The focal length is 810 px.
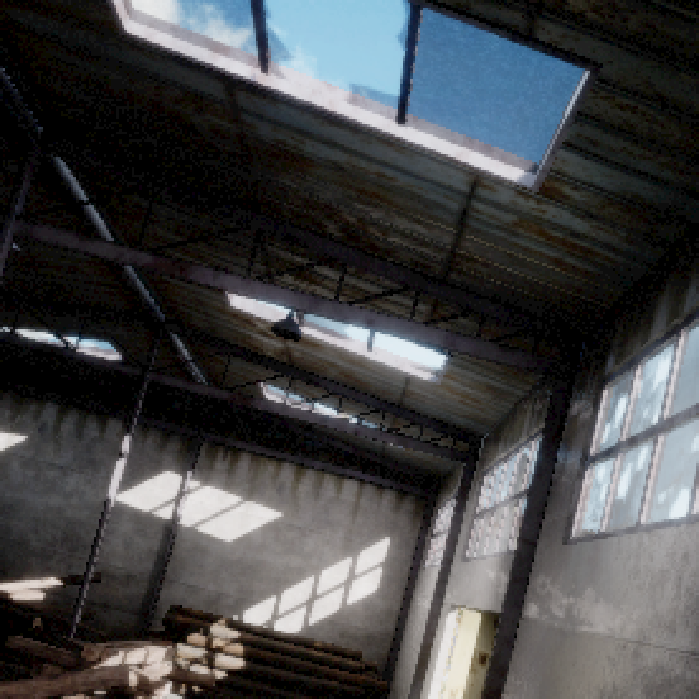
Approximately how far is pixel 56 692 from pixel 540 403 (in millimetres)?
8469

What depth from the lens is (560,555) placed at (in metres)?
9.20

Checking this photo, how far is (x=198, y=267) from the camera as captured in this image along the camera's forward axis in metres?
11.6

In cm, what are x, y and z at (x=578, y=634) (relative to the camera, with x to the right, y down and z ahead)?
(232, 288, 767)

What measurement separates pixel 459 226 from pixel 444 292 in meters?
1.72

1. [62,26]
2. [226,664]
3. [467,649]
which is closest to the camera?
[62,26]

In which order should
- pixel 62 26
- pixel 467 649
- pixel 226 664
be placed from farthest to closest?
pixel 226 664, pixel 467 649, pixel 62 26

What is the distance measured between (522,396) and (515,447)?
1018 millimetres

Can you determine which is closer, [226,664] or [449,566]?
[449,566]

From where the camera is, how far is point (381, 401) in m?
19.3

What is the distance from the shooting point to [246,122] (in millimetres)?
9696

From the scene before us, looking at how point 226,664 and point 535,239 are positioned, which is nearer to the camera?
point 535,239

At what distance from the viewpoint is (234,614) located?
82.9 feet

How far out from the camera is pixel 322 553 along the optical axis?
84.9 ft

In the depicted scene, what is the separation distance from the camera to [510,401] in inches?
615

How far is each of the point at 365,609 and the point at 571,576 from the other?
18.0m

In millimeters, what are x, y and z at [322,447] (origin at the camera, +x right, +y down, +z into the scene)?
(-827, 3415, 26890)

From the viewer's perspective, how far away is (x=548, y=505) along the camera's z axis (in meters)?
10.6

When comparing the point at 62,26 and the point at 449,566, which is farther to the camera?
the point at 449,566

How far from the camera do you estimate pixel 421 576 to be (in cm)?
2419

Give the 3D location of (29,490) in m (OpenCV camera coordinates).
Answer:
(-10.33, 4.74, 26.36)

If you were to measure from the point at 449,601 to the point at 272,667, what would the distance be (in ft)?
20.7

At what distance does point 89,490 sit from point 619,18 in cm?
2371
